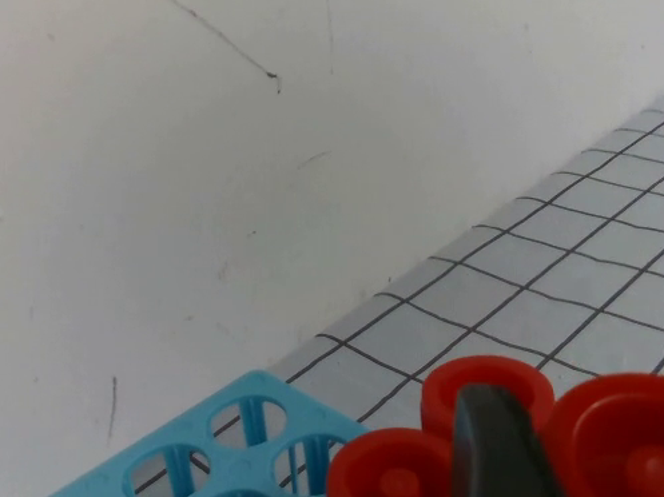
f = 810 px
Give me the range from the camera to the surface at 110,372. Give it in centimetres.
30.7

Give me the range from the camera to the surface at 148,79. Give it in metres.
0.289

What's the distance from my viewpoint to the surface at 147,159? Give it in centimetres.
29.7

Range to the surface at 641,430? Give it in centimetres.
11.5

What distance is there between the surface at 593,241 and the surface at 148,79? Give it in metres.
0.268

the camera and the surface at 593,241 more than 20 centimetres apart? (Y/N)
Y

